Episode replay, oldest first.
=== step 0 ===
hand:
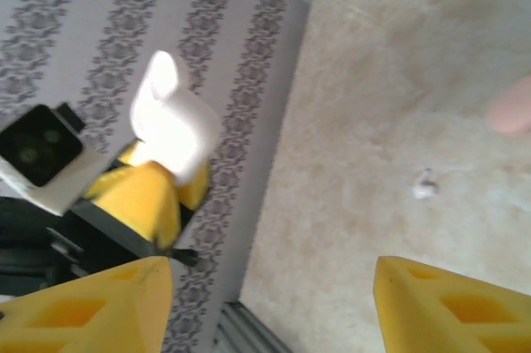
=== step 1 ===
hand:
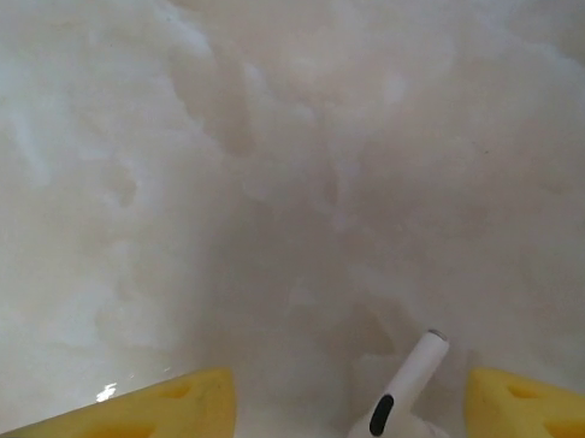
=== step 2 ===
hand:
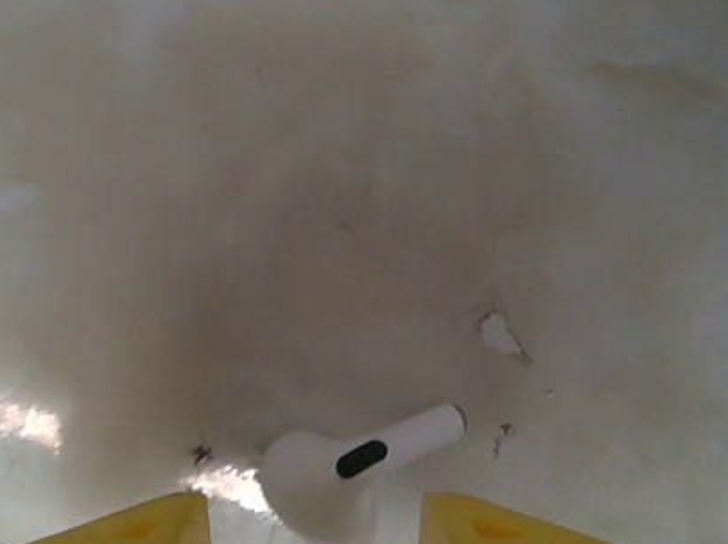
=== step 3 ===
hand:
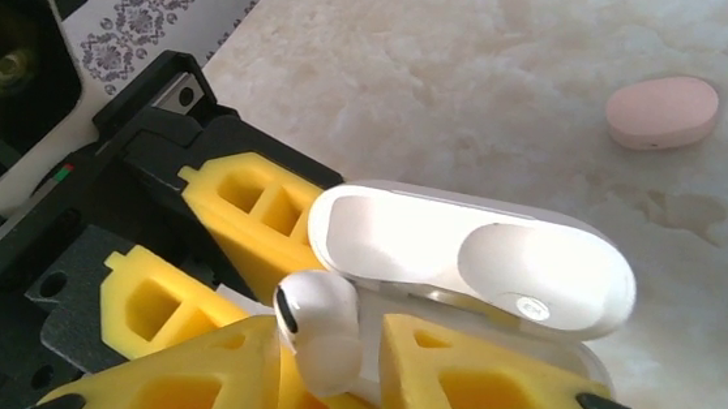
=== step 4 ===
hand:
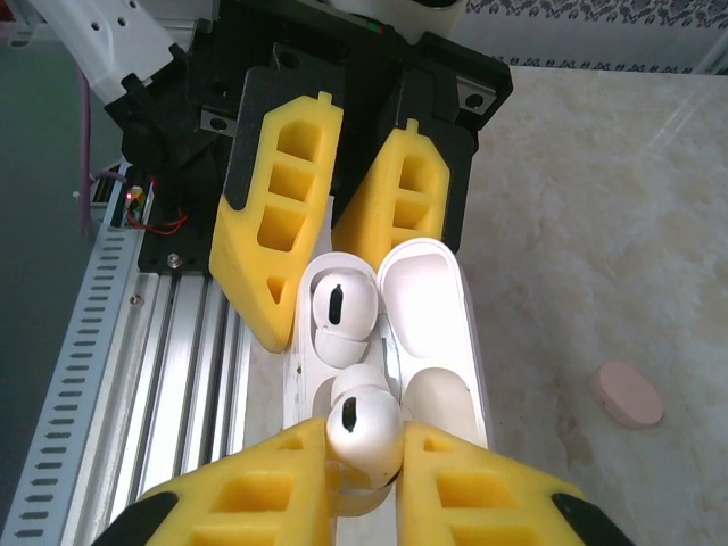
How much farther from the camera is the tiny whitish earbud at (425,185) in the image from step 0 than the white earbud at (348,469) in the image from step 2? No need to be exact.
0.27 meters
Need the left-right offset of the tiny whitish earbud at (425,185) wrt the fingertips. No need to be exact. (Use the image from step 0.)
right by 0.17 meters
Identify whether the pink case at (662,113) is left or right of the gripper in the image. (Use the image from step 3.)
right
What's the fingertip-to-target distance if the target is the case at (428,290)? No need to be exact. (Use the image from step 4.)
approx. 0.04 meters
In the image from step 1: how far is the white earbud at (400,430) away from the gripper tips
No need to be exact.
approx. 0.02 meters
